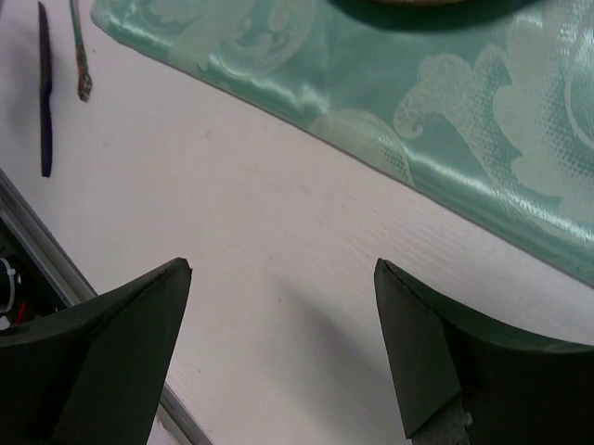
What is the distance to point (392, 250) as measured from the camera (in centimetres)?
21.4

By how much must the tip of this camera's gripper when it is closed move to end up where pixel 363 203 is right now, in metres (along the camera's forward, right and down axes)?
(0.075, 0.047, -0.032)

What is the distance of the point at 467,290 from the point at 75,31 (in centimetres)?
46.6

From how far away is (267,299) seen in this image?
26.0 centimetres

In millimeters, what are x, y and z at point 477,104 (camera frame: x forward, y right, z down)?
(189, 94, -65)

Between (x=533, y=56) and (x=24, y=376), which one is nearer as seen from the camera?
(x=24, y=376)

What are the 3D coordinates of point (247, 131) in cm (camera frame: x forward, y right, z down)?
(27.2, -3.7, -7.2)

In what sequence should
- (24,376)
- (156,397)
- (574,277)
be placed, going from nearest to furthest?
(24,376)
(156,397)
(574,277)

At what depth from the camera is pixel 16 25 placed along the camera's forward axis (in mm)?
473

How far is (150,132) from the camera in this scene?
0.330 meters

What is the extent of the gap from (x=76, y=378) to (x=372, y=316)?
0.173 m

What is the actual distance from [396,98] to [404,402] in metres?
0.164

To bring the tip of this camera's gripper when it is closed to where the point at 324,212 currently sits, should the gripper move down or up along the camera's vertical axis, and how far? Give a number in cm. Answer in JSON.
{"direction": "up", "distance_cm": 2.7}

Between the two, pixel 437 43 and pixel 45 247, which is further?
pixel 45 247

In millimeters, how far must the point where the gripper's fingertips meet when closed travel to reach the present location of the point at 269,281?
113

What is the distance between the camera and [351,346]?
0.227 m

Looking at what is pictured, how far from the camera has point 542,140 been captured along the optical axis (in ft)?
0.570

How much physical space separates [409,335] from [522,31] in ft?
0.554

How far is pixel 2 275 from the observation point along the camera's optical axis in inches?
16.31

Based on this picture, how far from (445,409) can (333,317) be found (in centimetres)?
15.3

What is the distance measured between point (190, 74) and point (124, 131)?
0.096 m

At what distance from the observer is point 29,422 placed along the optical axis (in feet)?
0.212

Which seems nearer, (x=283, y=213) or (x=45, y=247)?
(x=283, y=213)

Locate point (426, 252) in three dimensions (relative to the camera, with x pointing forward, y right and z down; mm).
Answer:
(204, 73, 14)

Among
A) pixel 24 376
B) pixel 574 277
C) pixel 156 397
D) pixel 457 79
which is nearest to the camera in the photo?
pixel 24 376

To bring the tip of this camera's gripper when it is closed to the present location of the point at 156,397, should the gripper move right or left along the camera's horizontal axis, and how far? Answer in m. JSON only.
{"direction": "left", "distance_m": 0.039}

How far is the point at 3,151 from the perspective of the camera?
490 millimetres
